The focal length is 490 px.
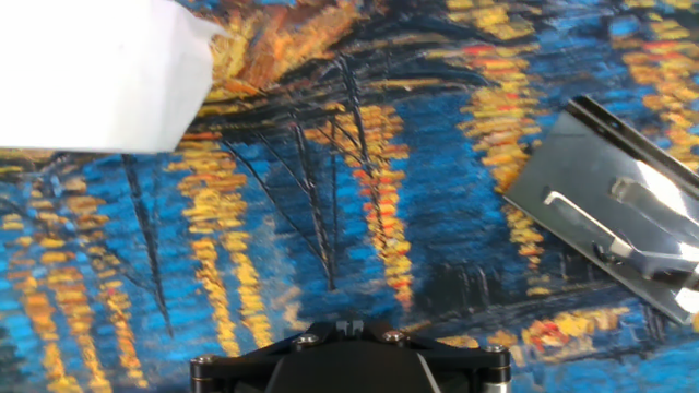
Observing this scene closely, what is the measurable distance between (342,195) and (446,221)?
8.9cm

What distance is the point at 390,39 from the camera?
400 mm

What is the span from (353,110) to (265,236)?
128 millimetres

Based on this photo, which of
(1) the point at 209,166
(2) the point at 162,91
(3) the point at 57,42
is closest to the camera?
(3) the point at 57,42

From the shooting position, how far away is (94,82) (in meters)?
0.318

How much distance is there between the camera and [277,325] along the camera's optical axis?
1.375 feet

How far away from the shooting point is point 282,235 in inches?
16.28

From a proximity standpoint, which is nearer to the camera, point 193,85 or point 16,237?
point 193,85

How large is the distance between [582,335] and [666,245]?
0.100 meters

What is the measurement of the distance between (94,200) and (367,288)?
0.240 meters

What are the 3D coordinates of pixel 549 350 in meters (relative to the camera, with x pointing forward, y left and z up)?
(0.415, -0.165, -0.124)

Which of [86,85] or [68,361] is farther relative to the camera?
[68,361]

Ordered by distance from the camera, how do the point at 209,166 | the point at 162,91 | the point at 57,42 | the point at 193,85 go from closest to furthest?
1. the point at 57,42
2. the point at 162,91
3. the point at 193,85
4. the point at 209,166

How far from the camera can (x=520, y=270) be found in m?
0.411

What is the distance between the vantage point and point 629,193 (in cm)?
34.1

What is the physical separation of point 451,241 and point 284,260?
5.55 inches

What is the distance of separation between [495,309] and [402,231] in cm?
10.1

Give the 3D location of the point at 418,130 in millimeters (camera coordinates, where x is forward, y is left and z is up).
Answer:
(404, -54, 59)

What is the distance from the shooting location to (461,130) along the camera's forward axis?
40.5cm

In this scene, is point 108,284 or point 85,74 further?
point 108,284

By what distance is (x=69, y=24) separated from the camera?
309 mm

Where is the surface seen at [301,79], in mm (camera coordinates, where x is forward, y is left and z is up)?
(403, 42, 101)

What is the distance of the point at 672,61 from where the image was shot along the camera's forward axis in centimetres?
39.6
